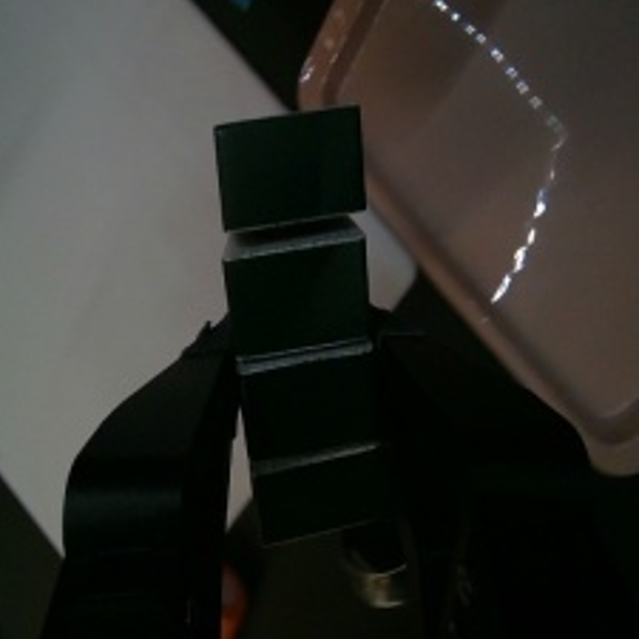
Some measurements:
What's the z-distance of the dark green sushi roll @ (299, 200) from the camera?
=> 10.6 cm.
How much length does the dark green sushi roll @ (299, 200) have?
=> 3.4 cm.
